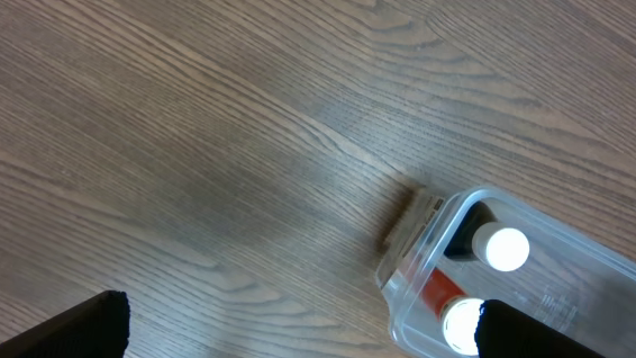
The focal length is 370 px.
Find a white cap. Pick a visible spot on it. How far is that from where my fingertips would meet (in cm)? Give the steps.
Where the fingertips would meet: at (298, 313), depth ≈ 9.5 cm
White cap: at (500, 244), depth ≈ 24.0 cm
Forward = object depth - fingertip depth = 24.0 - 9.5 = 14.5 cm
Right of the fingertips ≈ 13.2 cm
Down from the fingertips ≈ 0.7 cm
Total distance = √(forward² + right² + down²) = √(14.5² + 13.2² + 0.7²) = 19.6 cm
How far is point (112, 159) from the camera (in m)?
0.328
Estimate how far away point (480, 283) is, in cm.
36.4
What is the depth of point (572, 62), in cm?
34.4
